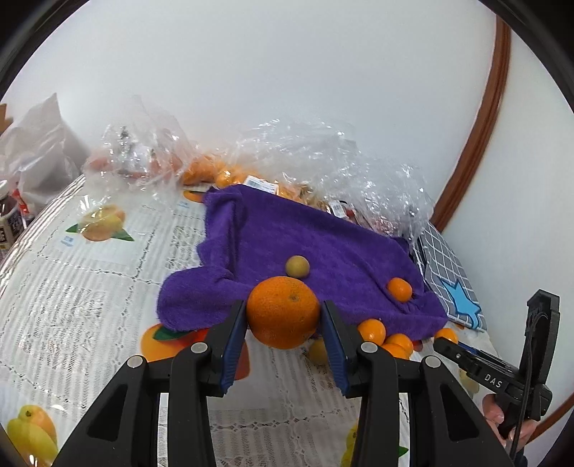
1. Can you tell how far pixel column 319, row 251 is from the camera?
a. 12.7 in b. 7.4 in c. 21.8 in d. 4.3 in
a
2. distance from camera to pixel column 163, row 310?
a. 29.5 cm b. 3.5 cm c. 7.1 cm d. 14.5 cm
d
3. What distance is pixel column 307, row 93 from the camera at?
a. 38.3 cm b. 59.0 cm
a
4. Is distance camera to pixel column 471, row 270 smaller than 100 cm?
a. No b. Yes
b
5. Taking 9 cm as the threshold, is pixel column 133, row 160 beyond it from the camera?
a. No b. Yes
b
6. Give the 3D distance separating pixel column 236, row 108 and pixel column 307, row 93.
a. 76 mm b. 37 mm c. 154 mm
c
